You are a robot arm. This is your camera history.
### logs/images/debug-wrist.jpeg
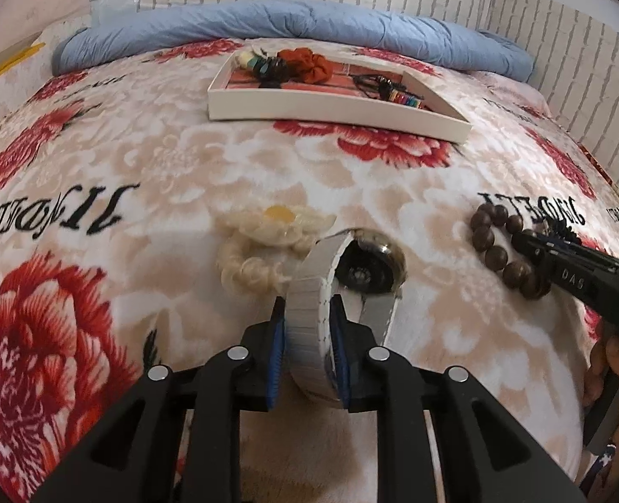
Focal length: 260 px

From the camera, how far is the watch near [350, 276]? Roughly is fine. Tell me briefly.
Approximately 5 inches.
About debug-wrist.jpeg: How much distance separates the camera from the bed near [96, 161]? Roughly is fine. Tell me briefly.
Depth: 7 inches.
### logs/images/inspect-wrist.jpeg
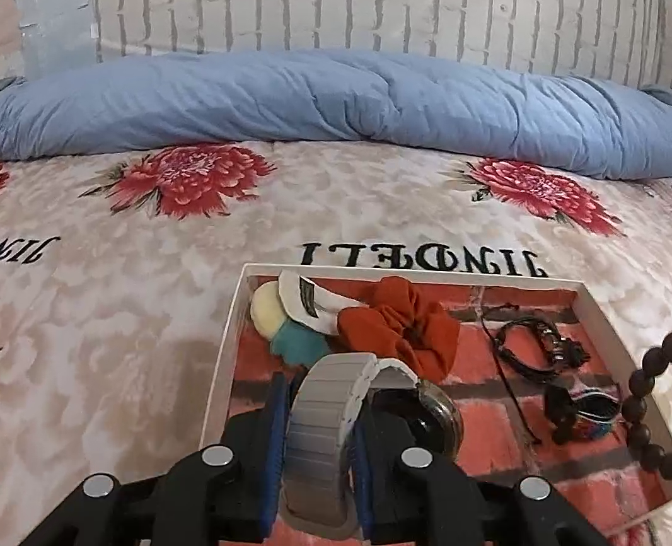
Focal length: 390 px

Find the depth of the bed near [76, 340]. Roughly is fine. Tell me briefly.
That's 11 inches.
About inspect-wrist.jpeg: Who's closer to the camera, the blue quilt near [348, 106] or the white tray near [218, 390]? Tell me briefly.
That would be the white tray.
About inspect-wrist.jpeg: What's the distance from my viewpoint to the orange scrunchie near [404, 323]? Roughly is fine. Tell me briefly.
Estimated at 11 inches.
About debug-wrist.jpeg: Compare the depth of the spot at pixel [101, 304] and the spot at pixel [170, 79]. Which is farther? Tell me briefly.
The spot at pixel [170, 79] is further.
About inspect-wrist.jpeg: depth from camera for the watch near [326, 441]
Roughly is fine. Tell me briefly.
3 inches or so.
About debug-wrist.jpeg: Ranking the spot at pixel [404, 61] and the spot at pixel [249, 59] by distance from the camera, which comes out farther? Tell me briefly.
The spot at pixel [404, 61], I'd say.
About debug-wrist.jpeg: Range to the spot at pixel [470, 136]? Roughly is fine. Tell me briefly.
13 inches or so.
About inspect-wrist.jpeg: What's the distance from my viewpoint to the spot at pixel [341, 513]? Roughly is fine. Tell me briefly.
The spot at pixel [341, 513] sits about 3 inches away.
